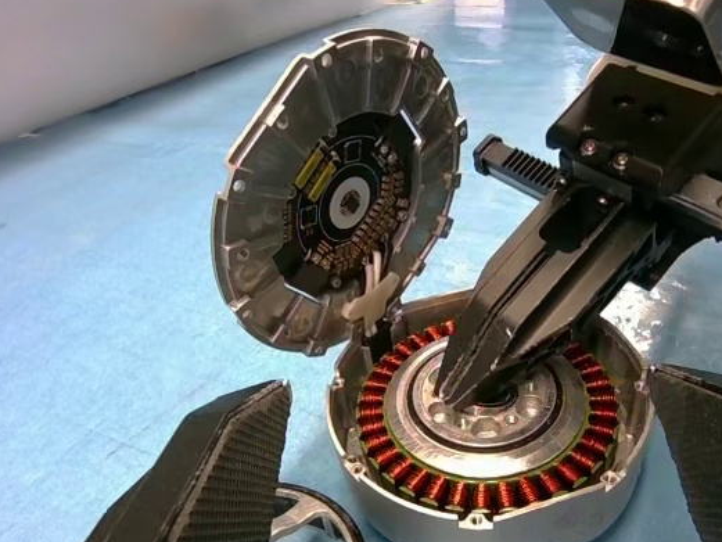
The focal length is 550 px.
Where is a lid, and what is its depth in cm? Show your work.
Location: (331, 205)
Endpoints: (244, 325), (433, 57)
Size in the image = √((433 - 244)² + (325 - 57)²) = 328 px
Physical size ≈ 8.4 cm
Depth = focal length · physical size / size in the image = 550 · 8.4 / 328 = 14.1 cm
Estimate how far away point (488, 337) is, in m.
0.149
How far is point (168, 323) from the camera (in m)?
0.243
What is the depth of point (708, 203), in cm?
13.2
